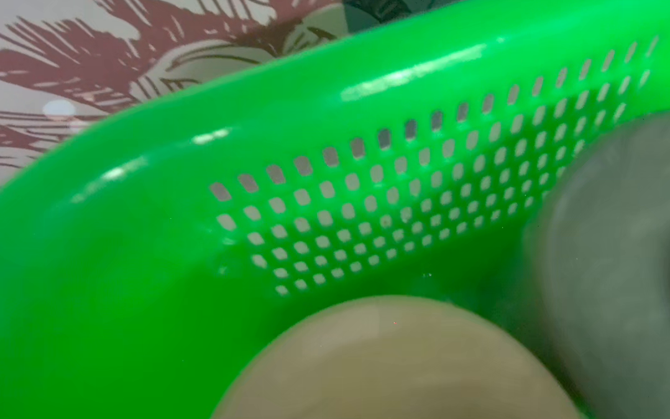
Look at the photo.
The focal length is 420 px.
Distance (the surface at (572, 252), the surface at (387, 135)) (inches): 2.1
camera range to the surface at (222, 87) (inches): 4.1
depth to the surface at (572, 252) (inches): 3.2
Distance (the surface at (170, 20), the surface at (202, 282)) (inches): 4.0
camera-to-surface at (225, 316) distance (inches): 5.8
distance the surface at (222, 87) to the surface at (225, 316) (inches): 3.0
